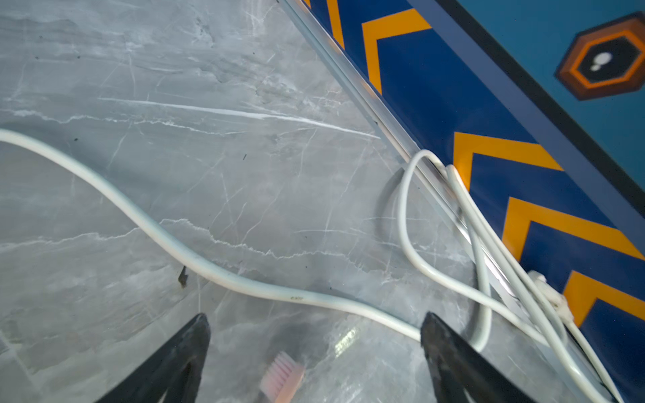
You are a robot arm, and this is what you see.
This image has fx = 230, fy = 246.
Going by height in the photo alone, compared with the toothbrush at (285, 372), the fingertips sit higher.
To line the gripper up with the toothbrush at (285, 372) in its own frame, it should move 2 centimetres left and 6 centimetres down.
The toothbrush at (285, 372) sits 7 centimetres from the gripper's fingertips.
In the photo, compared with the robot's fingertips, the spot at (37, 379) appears lower.
